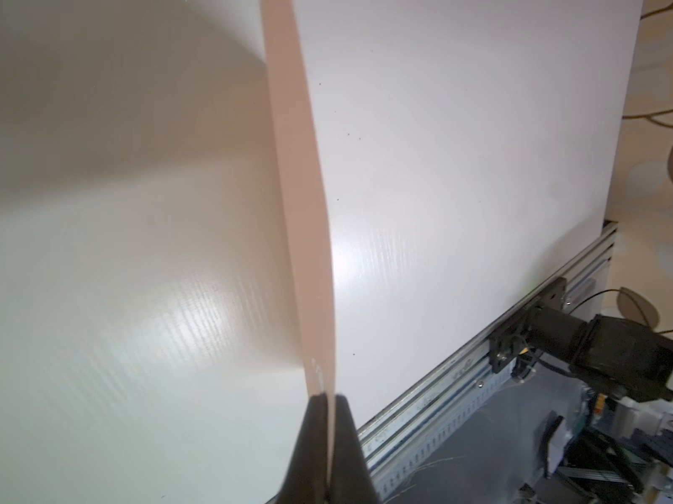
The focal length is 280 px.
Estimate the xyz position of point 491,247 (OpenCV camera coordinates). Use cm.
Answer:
(19.1, -0.5, 35.5)

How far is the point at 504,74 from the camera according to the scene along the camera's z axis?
288 millimetres

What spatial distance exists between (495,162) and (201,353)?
33.7 cm

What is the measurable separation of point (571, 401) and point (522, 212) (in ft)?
1.969

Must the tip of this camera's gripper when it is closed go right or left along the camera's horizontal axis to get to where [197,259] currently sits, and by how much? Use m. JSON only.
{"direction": "left", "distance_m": 0.087}

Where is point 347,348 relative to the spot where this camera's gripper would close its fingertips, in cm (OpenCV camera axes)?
(1.3, 3.6, 17.4)

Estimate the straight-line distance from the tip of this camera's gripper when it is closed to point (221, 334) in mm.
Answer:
133

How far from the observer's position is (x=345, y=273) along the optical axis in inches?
9.66

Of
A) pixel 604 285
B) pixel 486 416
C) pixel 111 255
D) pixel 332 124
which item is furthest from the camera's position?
pixel 604 285

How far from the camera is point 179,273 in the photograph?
176 mm

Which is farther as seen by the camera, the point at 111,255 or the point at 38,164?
the point at 111,255

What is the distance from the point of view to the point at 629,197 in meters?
0.545

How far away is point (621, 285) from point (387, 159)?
2.215 feet

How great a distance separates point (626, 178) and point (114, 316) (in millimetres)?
784

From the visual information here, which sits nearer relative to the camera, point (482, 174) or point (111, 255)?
point (111, 255)

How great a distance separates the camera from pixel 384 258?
0.869 feet

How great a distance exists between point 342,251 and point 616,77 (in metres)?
0.495

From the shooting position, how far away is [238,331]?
0.679 ft

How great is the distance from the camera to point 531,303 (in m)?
0.442

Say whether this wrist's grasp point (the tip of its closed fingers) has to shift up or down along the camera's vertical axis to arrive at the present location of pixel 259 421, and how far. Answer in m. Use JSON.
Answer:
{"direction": "down", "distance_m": 0.085}

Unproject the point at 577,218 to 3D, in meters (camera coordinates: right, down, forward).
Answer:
(0.385, -0.051, 0.464)

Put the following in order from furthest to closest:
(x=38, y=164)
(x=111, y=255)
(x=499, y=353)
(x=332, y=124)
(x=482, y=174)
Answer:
(x=499, y=353) → (x=482, y=174) → (x=332, y=124) → (x=111, y=255) → (x=38, y=164)

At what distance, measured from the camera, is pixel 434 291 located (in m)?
0.317

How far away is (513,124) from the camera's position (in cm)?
31.7

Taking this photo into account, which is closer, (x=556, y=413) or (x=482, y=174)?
(x=482, y=174)

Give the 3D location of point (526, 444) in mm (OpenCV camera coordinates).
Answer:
(399, 380, 607)

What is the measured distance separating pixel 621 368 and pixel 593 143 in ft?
0.971
